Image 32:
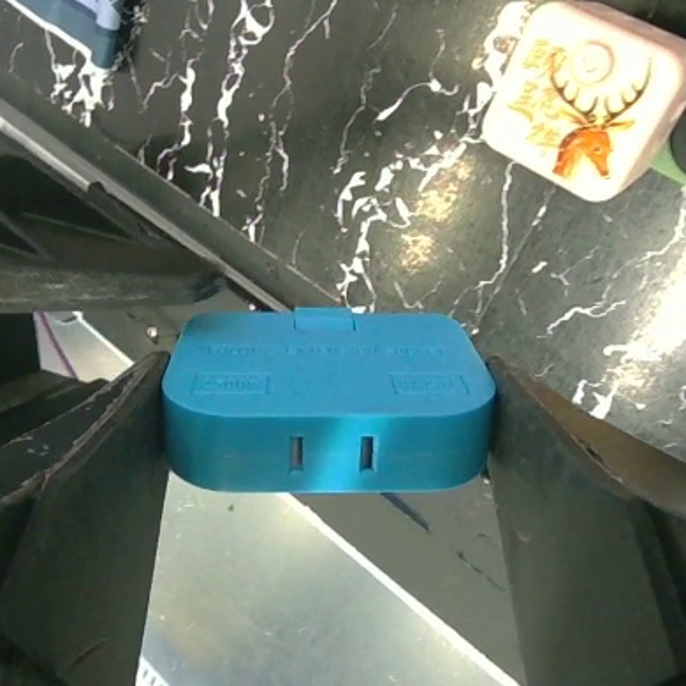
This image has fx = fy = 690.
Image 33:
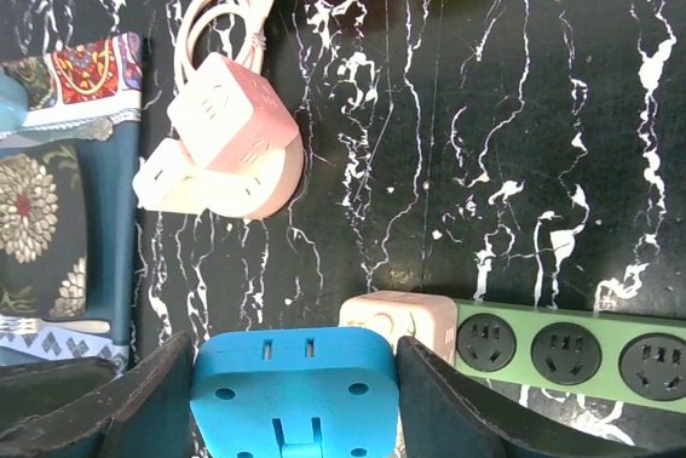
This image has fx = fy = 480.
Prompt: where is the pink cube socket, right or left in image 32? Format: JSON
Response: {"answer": "right"}

